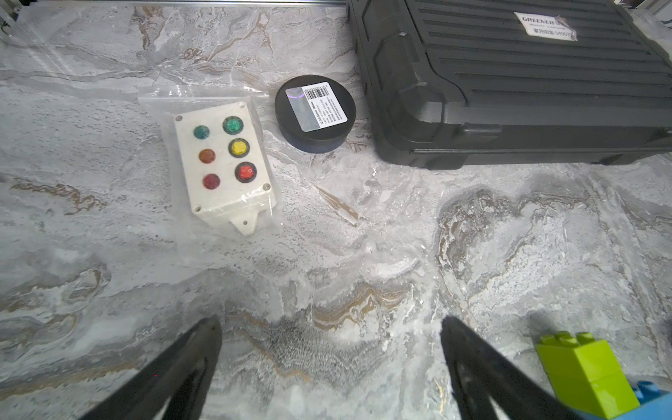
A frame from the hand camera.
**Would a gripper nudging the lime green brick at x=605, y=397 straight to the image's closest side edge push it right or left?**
Right

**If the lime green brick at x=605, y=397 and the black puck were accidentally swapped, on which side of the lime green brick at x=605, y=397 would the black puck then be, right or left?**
Right

